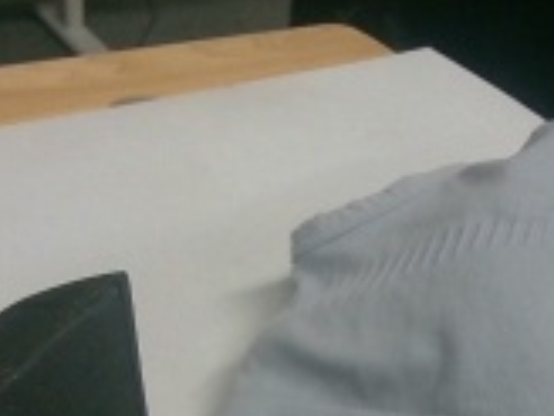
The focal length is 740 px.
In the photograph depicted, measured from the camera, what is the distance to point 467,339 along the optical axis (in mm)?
238

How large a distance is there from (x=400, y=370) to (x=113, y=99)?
322 mm

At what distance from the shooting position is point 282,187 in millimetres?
419

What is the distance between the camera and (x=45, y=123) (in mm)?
438

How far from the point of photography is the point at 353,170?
443 millimetres

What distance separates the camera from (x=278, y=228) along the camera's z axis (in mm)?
388

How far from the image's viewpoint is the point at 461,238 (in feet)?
0.875

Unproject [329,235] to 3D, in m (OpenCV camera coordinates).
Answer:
(0.022, 0.011, 0.307)

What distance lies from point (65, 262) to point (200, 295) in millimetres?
60

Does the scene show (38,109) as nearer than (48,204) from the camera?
No

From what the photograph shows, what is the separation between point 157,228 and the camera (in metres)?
0.375

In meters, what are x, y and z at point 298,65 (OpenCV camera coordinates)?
(0.020, -0.109, 0.591)

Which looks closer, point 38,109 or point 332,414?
point 332,414

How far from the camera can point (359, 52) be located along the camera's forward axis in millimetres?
634

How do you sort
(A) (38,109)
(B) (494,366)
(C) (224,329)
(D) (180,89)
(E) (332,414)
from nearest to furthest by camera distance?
(B) (494,366) < (E) (332,414) < (C) (224,329) < (A) (38,109) < (D) (180,89)

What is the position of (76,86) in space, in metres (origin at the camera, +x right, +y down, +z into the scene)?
(-0.124, -0.076, 0.518)

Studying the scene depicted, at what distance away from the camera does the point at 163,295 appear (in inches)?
13.30

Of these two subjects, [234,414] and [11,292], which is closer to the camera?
[234,414]

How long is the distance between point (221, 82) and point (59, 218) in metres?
0.210

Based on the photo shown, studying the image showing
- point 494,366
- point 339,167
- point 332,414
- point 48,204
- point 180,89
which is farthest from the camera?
point 180,89

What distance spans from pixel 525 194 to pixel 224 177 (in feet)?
0.621

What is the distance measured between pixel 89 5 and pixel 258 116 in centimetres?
174.9

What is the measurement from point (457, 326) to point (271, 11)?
84.25 inches
